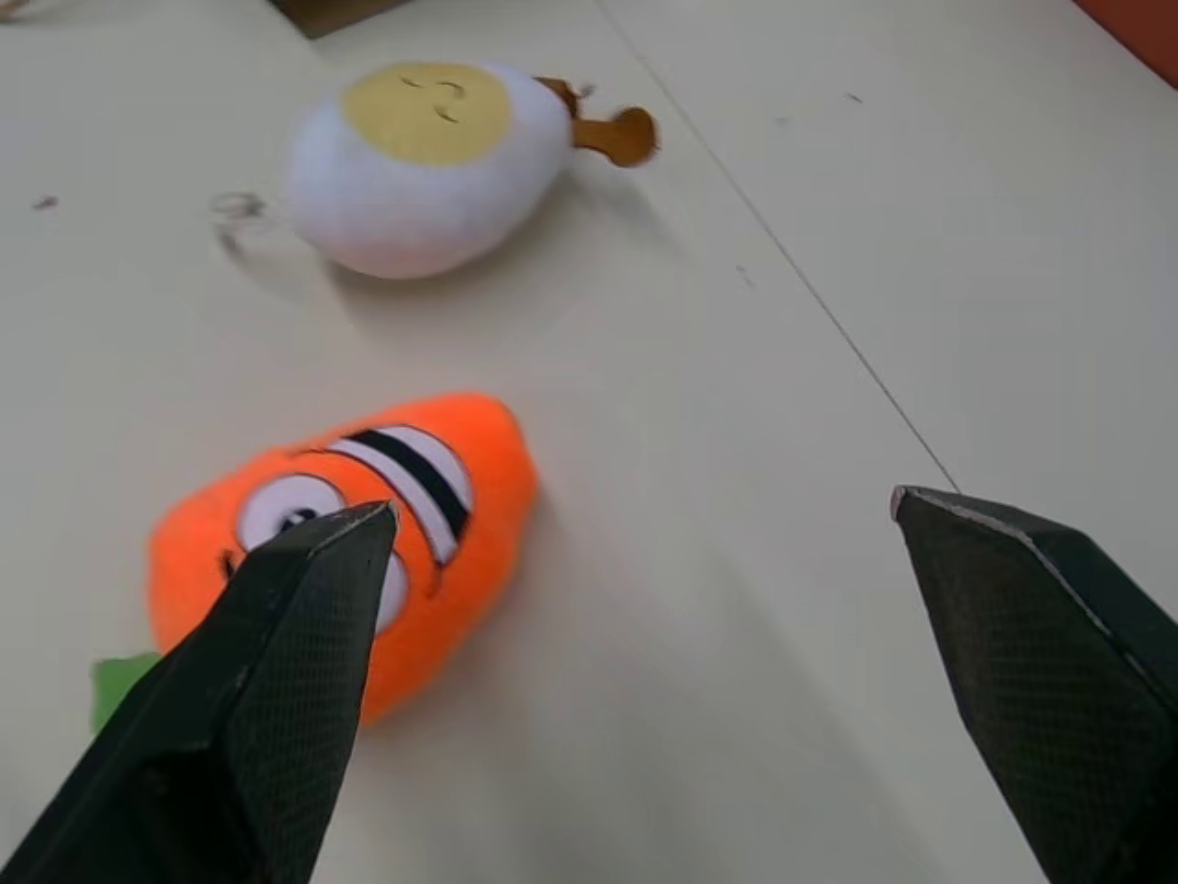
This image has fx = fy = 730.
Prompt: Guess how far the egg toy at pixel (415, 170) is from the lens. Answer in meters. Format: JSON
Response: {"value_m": 0.209}

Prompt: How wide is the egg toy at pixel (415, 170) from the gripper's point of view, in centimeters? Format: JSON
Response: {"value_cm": 5.9}

